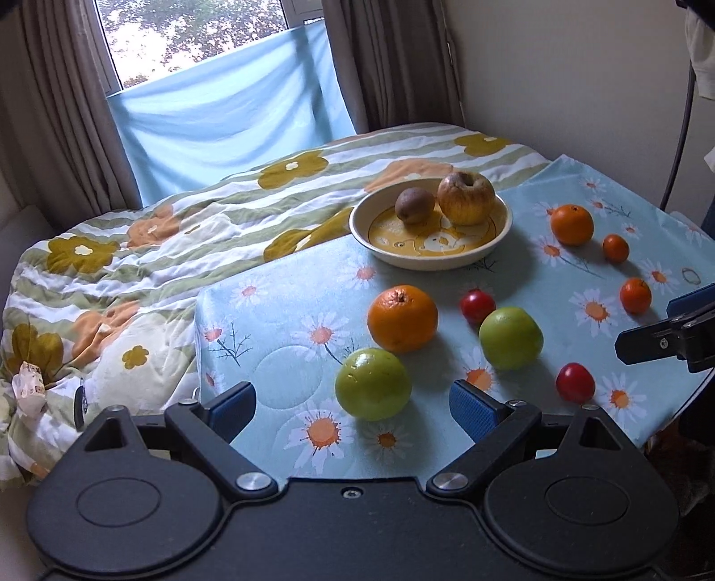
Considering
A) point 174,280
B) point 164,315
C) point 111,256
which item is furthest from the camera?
point 111,256

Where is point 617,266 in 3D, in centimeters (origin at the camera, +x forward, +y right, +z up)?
(30.7, 32.2, 5.3)

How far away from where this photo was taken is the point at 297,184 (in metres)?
1.050

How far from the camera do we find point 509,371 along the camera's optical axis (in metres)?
0.257

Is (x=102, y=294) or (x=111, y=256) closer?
(x=102, y=294)

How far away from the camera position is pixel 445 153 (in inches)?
41.35

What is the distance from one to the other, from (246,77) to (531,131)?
4.224 feet

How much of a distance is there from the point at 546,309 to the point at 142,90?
5.769 feet

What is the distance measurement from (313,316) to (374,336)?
0.093m

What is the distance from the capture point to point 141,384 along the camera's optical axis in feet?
1.875

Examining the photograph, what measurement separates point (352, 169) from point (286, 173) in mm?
249

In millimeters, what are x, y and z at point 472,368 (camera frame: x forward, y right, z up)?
(269, 103, -50)

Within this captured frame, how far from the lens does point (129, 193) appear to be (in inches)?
51.86

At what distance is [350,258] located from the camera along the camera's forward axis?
0.409 metres

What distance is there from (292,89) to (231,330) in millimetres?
1485

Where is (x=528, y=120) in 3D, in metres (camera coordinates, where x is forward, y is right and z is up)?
(1.020, 0.698, 0.748)

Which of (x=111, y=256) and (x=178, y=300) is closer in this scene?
(x=178, y=300)

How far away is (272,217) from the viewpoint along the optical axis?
948mm

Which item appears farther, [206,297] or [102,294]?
[102,294]

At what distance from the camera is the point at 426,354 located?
290mm

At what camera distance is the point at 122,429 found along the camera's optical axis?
7.4 cm

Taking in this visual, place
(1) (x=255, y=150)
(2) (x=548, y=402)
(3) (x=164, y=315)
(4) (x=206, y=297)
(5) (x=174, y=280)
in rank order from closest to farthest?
(2) (x=548, y=402) → (4) (x=206, y=297) → (3) (x=164, y=315) → (5) (x=174, y=280) → (1) (x=255, y=150)

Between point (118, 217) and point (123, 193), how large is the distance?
19.7 cm
